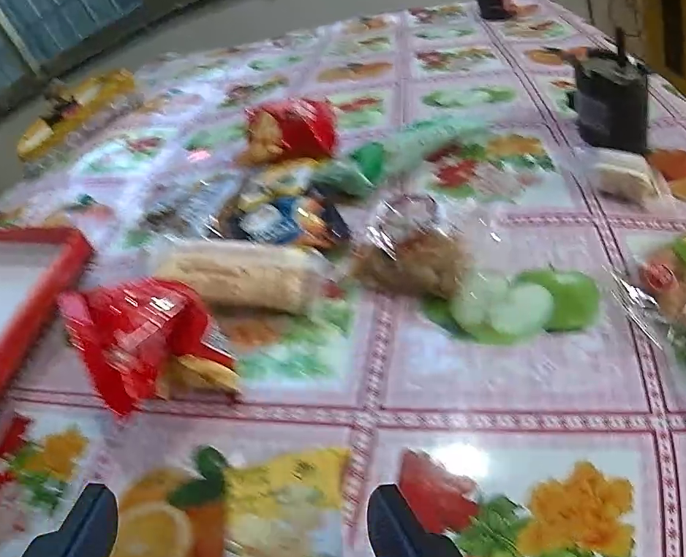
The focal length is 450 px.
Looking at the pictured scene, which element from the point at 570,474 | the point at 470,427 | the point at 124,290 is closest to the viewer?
the point at 570,474

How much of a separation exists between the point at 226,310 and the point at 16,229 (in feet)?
0.805

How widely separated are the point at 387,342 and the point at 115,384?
0.116 m

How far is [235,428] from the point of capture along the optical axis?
17.7 cm

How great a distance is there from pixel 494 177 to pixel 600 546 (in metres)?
0.215

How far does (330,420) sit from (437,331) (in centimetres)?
6.1

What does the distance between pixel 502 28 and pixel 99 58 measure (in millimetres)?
1404

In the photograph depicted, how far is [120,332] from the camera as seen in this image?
6.49 inches

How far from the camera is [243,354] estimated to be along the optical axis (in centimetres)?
21.0

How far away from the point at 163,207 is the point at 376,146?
6.37 inches

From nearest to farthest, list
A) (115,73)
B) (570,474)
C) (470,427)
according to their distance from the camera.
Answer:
(570,474)
(470,427)
(115,73)

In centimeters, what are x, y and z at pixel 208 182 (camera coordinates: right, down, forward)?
(-11.0, -8.5, 36.7)

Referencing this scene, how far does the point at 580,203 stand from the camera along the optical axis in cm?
23.5

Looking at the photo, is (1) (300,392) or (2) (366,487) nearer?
(2) (366,487)

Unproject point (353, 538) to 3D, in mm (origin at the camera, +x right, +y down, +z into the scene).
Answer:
(7, 85, 132)

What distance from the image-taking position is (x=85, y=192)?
0.400 metres

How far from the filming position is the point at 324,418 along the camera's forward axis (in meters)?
0.172

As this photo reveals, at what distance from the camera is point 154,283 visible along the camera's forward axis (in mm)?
185

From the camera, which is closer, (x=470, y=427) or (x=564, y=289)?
(x=470, y=427)

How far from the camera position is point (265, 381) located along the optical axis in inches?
7.66

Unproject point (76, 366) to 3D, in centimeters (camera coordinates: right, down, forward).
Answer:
(-16.2, 5.0, 23.7)

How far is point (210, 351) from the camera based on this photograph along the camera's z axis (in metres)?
0.187

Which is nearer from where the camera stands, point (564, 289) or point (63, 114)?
point (564, 289)
